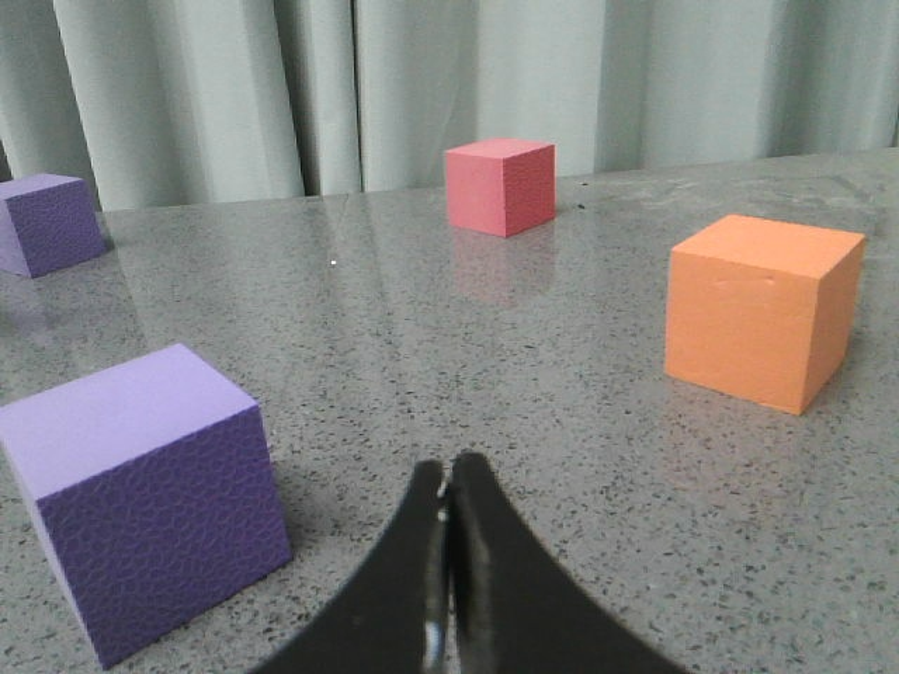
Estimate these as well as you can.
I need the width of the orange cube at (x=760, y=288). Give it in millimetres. approximately 80 millimetres
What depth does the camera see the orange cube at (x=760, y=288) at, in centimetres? approximately 28 centimetres
